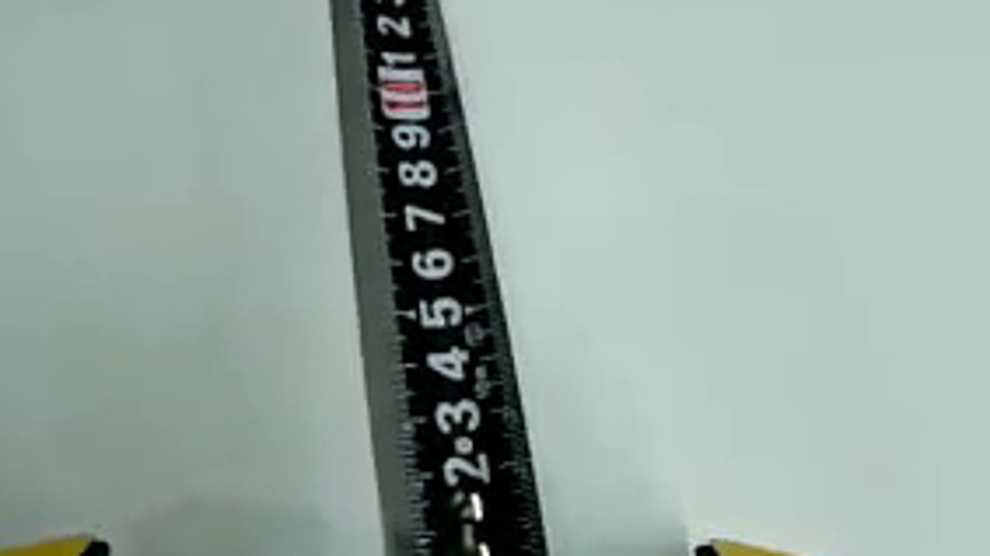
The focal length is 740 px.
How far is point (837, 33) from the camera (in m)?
0.18
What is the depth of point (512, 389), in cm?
13.7
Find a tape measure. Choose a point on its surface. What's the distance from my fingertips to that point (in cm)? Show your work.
Where the fingertips would meet: pixel (422, 518), depth ≈ 12.5 cm
Tape measure: pixel (467, 501), depth ≈ 12.3 cm
Forward = object depth - fingertip depth = 12.3 - 12.5 = -0.2 cm
Right of the fingertips ≈ 0.8 cm
Down from the fingertips ≈ -0.4 cm
Straight-line distance = √(forward² + right² + down²) = √((-0.2)² + 0.8² + (-0.4)²) = 0.9 cm
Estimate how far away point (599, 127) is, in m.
0.17
